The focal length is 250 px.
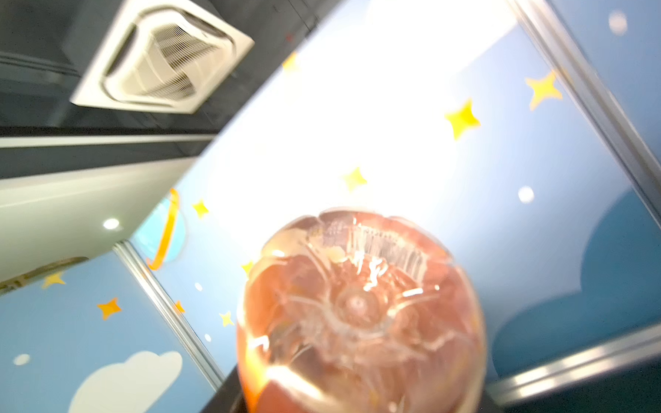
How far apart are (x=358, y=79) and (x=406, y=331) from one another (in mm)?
547

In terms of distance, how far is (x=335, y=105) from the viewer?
21.93 inches

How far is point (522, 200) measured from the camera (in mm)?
495

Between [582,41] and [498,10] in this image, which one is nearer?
[582,41]

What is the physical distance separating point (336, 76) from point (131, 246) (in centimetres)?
83.1

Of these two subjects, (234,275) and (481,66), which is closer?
(481,66)

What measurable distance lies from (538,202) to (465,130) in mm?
198

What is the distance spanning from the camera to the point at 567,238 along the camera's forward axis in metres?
0.487

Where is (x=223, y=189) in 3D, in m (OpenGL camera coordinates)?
(-0.291, 0.047, -0.696)

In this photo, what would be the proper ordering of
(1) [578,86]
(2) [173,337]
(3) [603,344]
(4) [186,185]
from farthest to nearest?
(2) [173,337], (4) [186,185], (3) [603,344], (1) [578,86]

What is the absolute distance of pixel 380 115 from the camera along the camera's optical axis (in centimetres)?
53.6

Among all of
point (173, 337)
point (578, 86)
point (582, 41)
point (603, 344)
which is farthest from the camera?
point (173, 337)

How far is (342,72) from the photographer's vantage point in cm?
53.5

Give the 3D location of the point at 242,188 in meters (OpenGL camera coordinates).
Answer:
(-0.233, 0.048, -0.679)

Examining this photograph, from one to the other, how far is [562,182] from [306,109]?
0.545 metres

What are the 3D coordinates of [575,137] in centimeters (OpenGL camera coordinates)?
(45.7, 12.0, -44.4)

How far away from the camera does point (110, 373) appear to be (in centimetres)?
72.0

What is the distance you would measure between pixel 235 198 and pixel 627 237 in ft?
2.814

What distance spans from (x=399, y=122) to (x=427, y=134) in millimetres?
62

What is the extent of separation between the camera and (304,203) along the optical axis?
638 mm

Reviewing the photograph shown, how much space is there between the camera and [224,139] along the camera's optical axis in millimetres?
657

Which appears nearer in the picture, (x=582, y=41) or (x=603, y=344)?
(x=582, y=41)

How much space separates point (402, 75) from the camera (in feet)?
1.653
